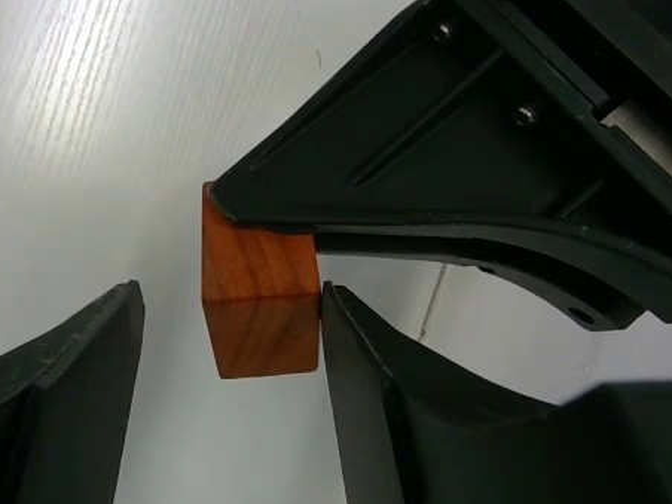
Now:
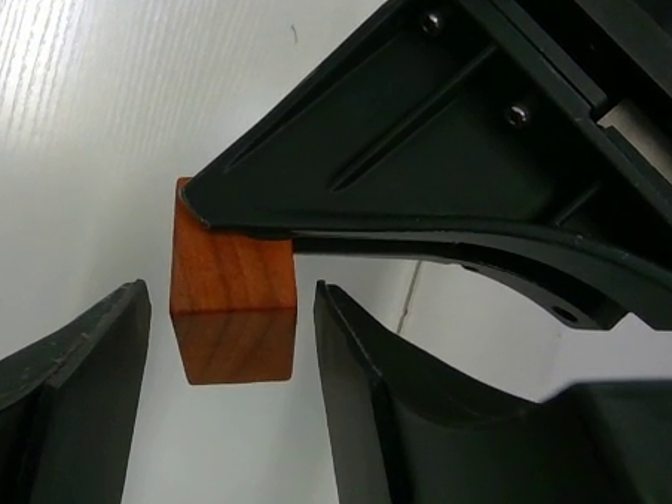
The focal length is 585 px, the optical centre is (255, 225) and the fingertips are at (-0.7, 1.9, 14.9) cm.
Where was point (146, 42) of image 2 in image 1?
[178, 63]
